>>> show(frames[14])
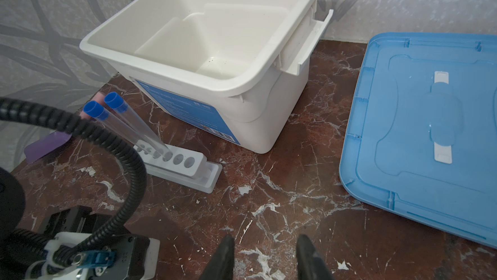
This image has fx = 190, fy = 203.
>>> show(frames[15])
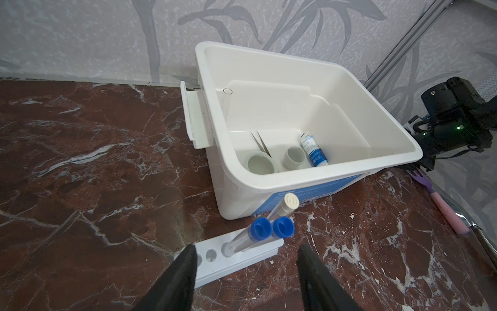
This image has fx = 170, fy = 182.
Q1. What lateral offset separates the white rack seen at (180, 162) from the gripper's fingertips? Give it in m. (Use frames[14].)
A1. 0.12 to the left

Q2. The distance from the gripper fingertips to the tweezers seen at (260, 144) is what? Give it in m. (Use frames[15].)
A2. 0.33

